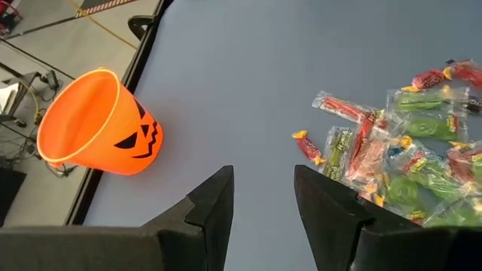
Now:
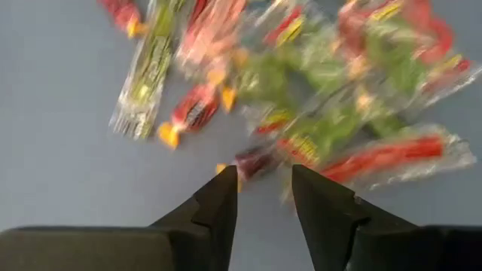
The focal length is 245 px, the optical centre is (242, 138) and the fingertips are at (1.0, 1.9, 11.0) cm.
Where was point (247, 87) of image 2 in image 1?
[392, 196]
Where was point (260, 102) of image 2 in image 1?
[402, 206]
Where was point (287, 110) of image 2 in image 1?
[422, 211]
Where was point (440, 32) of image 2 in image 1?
out of view
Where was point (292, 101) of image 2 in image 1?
[425, 206]
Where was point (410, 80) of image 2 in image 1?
out of view
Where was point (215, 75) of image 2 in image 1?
[369, 188]
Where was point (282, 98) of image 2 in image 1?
[418, 204]
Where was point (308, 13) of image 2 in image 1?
[427, 156]
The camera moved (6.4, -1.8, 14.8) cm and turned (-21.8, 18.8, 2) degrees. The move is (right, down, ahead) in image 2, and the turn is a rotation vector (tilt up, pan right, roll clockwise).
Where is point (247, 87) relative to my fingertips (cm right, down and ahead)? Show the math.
Same point in image 1: (392, 196)
Lens distortion: small
With the camera's turn undone = (392, 196) rotated by (21.8, -18.8, -2) degrees = (296, 96)
Parallax in x = 296 - 247 = 49 px
Pixels from centre = 296 - 242 = 54 px
Depth = (focal length × move right - pixels from centre × move ahead) / parallax = (245 × 6.4 - 54 × 14.8) / 49 = (1568 - 799.2) / 49 = 768.8 / 49 = 15.7 cm
Right of the camera = (x - centre x) × depth / focal length = (247 - 242) × 15.7 / 245 = 0.3 cm
Down from the camera = (y - centre y) × depth / focal length = (87 - 138) × 15.7 / 245 = -3.3 cm
Offset = (right, down, depth) - fingertips = (0.3, -3.3, 15.7) - (1.0, 1.9, 11.0) = (-0.7, -5.2, 4.7) cm
Is that point where the fingertips would close? no
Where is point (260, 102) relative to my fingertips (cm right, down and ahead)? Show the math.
Same point in image 1: (402, 206)
Lens distortion: too large to triangulate
Estimated depth ≈ 14.8 cm
Right of the camera = (x - centre x) × depth / focal length = (260 - 242) × 14.8 / 245 = 1.1 cm
Down from the camera = (y - centre y) × depth / focal length = (102 - 138) × 14.8 / 245 = -2.2 cm
Offset = (right, down, depth) - fingertips = (1.1, -2.2, 14.8) - (1.0, 1.9, 11.0) = (0.1, -4.1, 3.8) cm
Is that point where the fingertips would close? no
